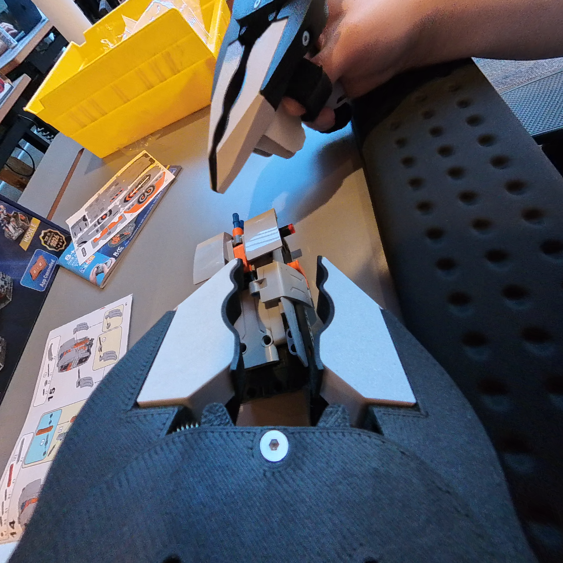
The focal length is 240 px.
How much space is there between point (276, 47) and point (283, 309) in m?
0.151

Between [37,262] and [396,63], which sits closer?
[396,63]

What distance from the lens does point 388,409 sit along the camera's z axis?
6.1 cm

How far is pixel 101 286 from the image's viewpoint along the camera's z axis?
10.95 inches

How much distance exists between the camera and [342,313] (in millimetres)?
91

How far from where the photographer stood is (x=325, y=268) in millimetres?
121

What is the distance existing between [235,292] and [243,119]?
4.51 inches

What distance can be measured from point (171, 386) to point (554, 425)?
149 millimetres

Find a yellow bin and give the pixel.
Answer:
(131, 91)

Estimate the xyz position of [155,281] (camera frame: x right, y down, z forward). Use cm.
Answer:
(-13.4, 0.0, 25.1)

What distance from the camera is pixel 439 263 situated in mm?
138

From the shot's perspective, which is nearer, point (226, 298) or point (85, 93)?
point (226, 298)

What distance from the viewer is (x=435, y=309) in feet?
0.426

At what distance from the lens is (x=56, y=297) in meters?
0.307

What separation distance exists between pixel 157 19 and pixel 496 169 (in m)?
0.383

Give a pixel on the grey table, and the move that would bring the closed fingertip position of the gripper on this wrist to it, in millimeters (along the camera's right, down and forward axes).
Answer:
[158, 292], offset (-126, 26, 90)

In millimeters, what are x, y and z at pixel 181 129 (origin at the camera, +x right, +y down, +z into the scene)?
(-155, -236, 367)

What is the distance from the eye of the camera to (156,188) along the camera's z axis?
31.9cm

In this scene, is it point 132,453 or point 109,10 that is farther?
point 109,10
